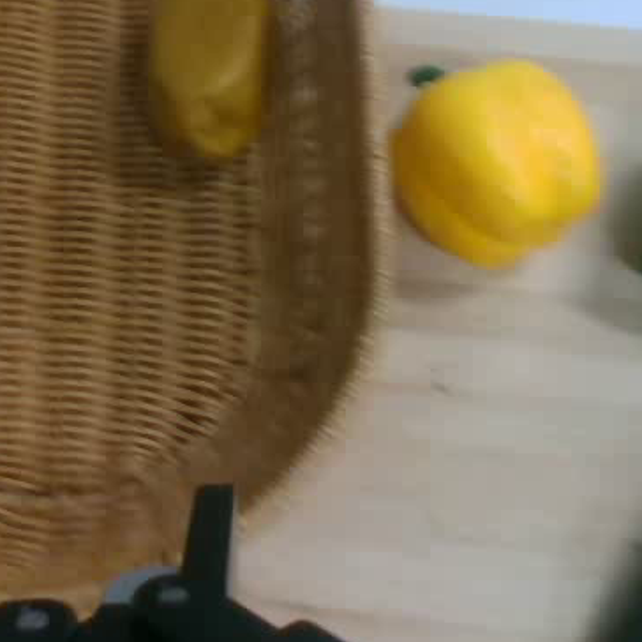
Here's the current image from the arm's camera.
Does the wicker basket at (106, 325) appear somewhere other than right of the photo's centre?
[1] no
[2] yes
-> 2
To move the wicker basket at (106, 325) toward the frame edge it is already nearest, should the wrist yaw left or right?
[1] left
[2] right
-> 2
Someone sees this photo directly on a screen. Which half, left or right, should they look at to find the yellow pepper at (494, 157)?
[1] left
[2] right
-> 2
